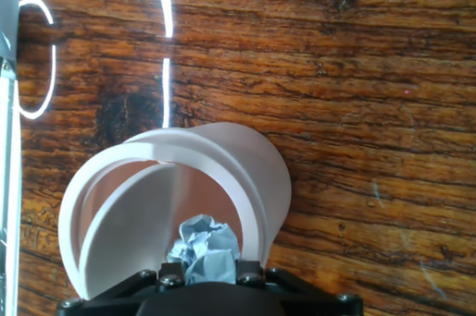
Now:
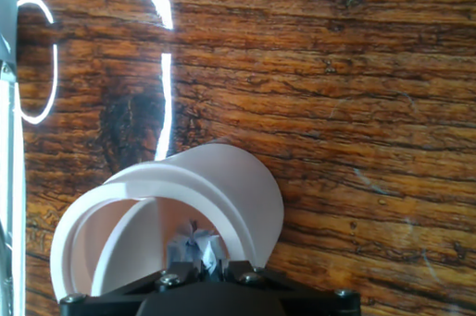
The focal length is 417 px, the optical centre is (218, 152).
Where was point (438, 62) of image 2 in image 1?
[427, 66]
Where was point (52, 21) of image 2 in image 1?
[51, 21]
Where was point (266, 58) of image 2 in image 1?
[259, 60]
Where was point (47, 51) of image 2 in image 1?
[47, 49]
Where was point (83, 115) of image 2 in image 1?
[80, 113]
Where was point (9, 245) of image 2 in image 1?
[4, 241]
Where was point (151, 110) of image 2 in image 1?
[146, 109]
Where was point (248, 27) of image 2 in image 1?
[242, 29]
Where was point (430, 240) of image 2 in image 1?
[417, 243]
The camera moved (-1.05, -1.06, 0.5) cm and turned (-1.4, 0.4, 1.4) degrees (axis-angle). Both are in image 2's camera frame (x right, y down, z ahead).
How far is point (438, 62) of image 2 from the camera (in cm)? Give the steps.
In image 1: (427, 66)
Lens distortion: small
With the camera's turn undone = (427, 66) rotated by (1.4, -0.4, -1.4) degrees = (422, 51)
Disparity in x = 422 − 438 = -16 px
Pixels from centre = 422 − 218 = 204 px
Depth = (focal length × move right − pixels from centre × move ahead) / disparity = (417 × (-1.05) − 204 × 0.5) / (-16) = (-437.85 − 102) / (-16) = -539.85 / (-16) = 33.7 cm
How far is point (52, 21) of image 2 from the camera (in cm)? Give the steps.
In image 1: (51, 21)
Lens distortion: small
With the camera's turn undone = (51, 21) rotated by (1.4, -0.4, -1.4) degrees = (43, 14)
Disparity in x = 43 − 52 = -9 px, too small to triangulate
Depth ≈ 44.1 cm
